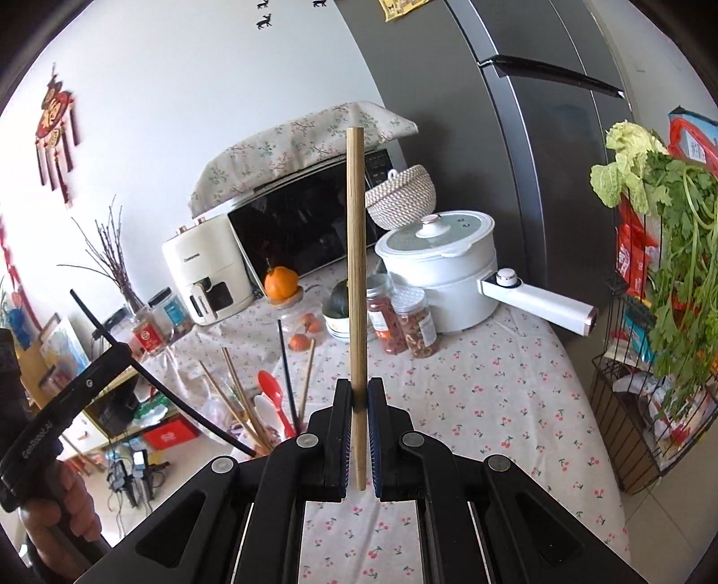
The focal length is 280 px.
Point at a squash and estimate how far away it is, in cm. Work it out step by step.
Position in the image: (280, 280)
Endpoints: (281, 266), (281, 301)
Size in pixels = 301 − 266 = 35 px
Real size ≈ 7.6 cm
Distance from the camera = focal length × real size ÷ size in pixels = 280 × 7.6 ÷ 35 = 60.8 cm
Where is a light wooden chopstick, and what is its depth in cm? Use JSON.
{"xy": [242, 396], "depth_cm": 31.7}
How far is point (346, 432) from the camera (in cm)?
8.3
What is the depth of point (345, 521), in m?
0.278
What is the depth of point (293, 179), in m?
0.600
